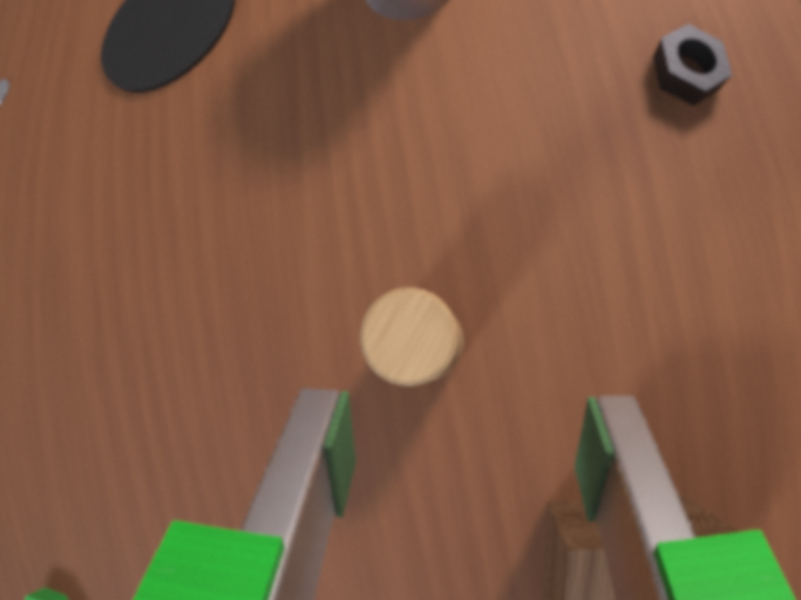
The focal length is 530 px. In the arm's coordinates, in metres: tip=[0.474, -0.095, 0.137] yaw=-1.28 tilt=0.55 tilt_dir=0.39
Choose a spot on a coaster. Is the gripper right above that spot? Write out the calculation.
Coaster: pixel (168, 27)
Spot straight below the gripper: (474, 404)
Gap right in the image ≈ -0.175 m
Gap up in the image ≈ 0.192 m
Image right, in the arm's axes = (cos(yaw), sin(yaw)) = (cos(-1.28), sin(-1.28)) = (0.287, -0.958)
Image up, in the arm's axes = (-sin(yaw), cos(yaw)) = (0.958, 0.287)
Move = gap right × image right + gap up × image up = -0.175 × (0.287, -0.958) + 0.192 × (0.958, 0.287) = (0.134, 0.223) m
New position = tip + move = (0.474, -0.095) + (0.134, 0.223) = (0.608, 0.128) m
Length of the move = √(0.134² + 0.223²) = 0.260 m
Lined up (within 0.02 m)? 0.260 ≥ 0.02, so no
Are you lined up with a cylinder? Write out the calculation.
Cylinder: pixel (410, 338)
Spot straight below the gripper: (474, 404)
Gap right in the image ≈ -0.020 m
Gap up in the image ≈ 0.024 m
Image right, in the arm's axes = (cos(yaw), sin(yaw)) = (cos(-1.28), sin(-1.28)) = (0.287, -0.958)
Image up, in the arm's axes = (-sin(yaw), cos(yaw)) = (0.958, 0.287)
Move = gap right × image right + gap up × image up = -0.020 × (0.287, -0.958) + 0.024 × (0.958, 0.287) = (0.017, 0.026) m
New position = tip + move = (0.474, -0.095) + (0.017, 0.026) = (0.491, -0.069) m
Length of the move = √(0.017² + 0.026²) = 0.031 m
Lined up (within 0.02 m)? 0.031 ≥ 0.02, so no
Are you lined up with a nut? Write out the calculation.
Nut: pixel (697, 53)
Spot straight below the gripper: (474, 404)
Gap right in the image ≈ 0.105 m
Gap up in the image ≈ 0.164 m
Image right, in the arm's axes = (cos(yaw), sin(yaw)) = (cos(-1.28), sin(-1.28)) = (0.287, -0.958)
Image up, in the arm's axes = (-sin(yaw), cos(yaw)) = (0.958, 0.287)
Move = gap right × image right + gap up × image up = 0.105 × (0.287, -0.958) + 0.164 × (0.958, 0.287) = (0.187, -0.054) m
New position = tip + move = (0.474, -0.095) + (0.187, -0.054) = (0.661, -0.149) m
Length of the move = √(0.187² + (-0.054)²) = 0.195 m
Lined up (within 0.02 m)? 0.195 ≥ 0.02, so no
